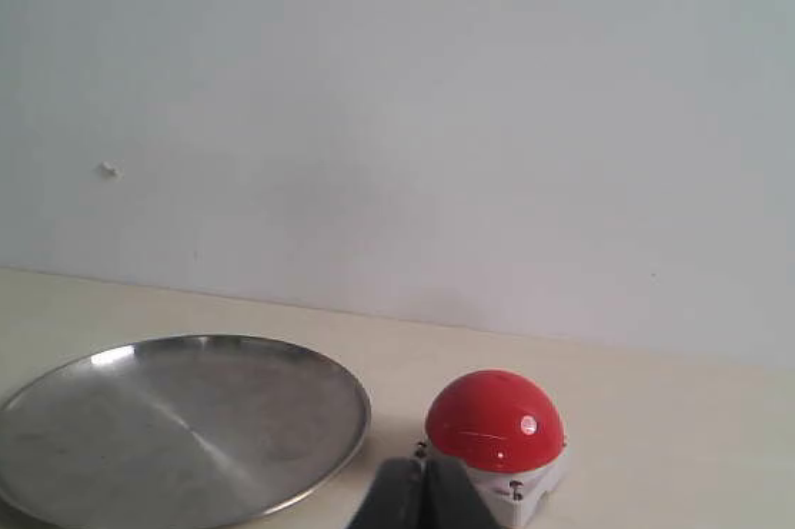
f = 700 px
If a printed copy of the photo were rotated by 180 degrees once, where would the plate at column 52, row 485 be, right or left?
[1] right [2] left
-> 1
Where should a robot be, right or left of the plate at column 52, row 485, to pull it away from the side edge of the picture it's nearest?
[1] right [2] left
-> 1
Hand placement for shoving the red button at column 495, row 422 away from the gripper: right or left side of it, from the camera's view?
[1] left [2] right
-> 1
